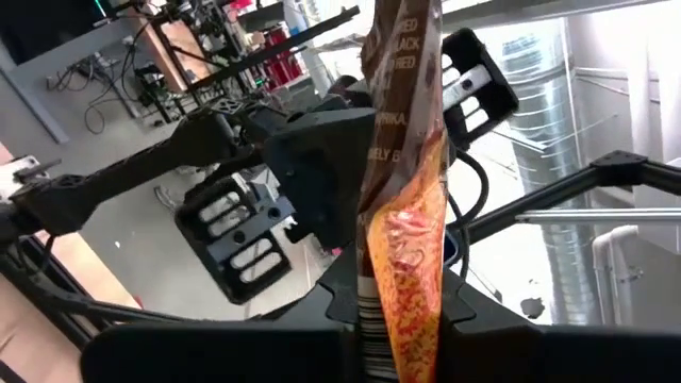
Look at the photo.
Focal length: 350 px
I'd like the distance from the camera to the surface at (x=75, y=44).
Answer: 1.86 m
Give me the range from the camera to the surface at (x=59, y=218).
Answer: 0.51 m
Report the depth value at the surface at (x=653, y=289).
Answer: 2.70 m
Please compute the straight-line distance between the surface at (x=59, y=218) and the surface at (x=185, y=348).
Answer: 0.63 m
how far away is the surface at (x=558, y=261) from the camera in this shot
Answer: 3.24 m
